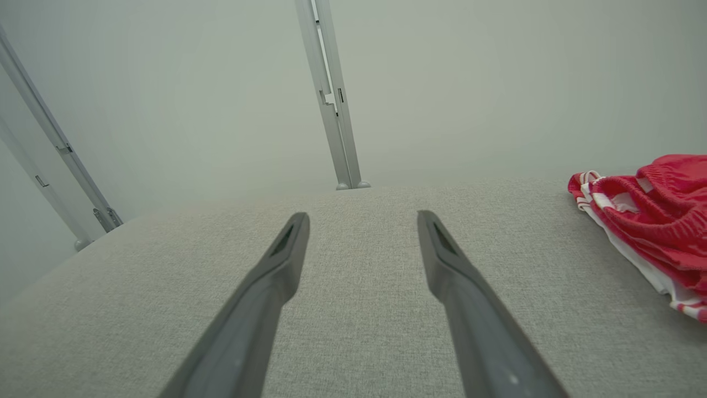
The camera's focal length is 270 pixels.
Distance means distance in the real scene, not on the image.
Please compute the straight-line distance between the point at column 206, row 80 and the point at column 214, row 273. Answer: 636 mm
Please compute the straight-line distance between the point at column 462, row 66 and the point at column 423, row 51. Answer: 92 mm
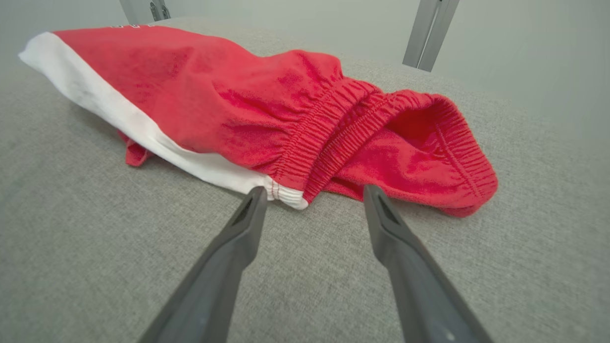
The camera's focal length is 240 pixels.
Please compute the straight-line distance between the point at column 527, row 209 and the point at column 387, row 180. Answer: 95 mm
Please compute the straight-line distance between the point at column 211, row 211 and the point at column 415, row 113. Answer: 135 mm
